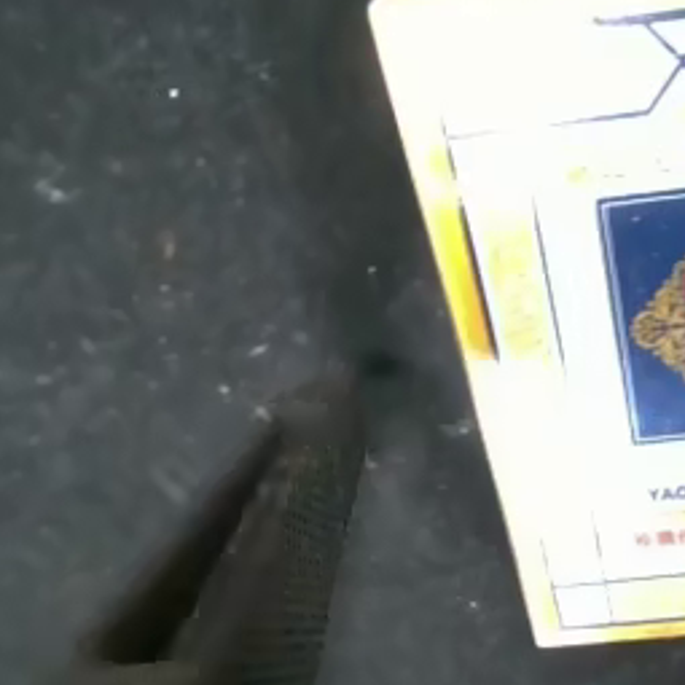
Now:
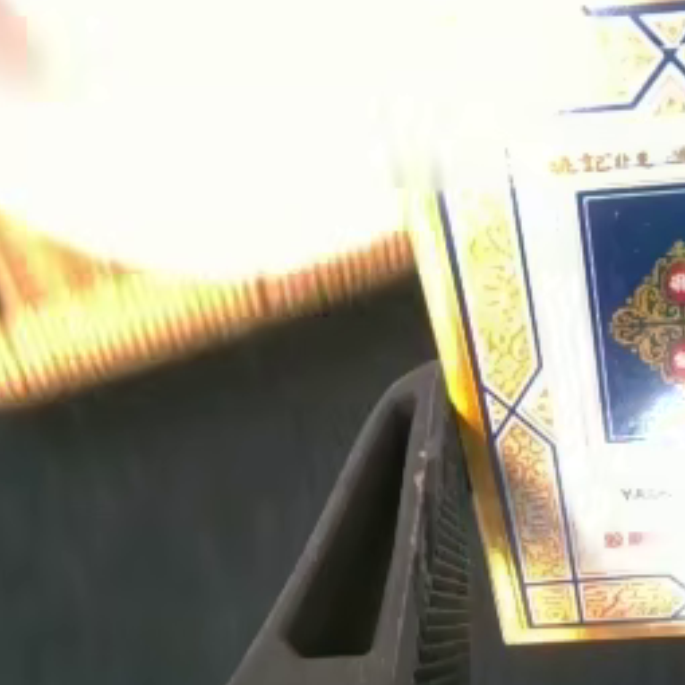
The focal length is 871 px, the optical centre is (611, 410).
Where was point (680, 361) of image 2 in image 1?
moved
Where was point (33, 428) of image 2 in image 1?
out of view
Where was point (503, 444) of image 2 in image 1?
moved
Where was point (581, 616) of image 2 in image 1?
moved
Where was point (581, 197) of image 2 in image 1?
moved
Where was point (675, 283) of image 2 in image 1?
moved
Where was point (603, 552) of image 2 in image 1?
moved
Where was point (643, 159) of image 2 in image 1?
moved
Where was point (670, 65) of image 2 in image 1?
moved
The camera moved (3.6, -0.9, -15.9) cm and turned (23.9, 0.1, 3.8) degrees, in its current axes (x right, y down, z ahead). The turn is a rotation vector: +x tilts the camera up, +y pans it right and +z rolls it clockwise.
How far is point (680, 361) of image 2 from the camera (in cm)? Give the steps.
In image 1: it moved, so can't triangulate
Depth ≈ 9.9 cm
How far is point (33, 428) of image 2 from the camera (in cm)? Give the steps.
In image 1: out of view, so can't triangulate
Depth ≈ 26.6 cm
